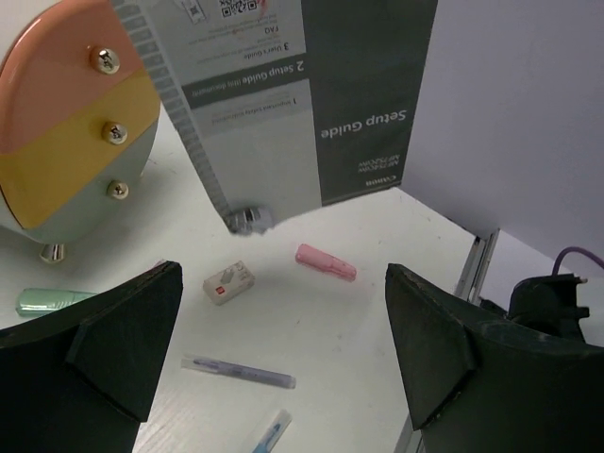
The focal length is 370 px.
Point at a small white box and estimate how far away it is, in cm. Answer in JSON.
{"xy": [225, 285], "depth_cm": 42.8}
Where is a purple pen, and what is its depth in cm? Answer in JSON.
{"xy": [200, 363], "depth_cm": 37.2}
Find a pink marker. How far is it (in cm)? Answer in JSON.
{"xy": [311, 257], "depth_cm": 49.8}
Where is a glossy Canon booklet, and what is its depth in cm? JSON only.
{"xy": [288, 94], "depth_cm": 25.8}
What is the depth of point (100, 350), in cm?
8.9
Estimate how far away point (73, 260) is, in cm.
41.1
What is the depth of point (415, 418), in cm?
11.2
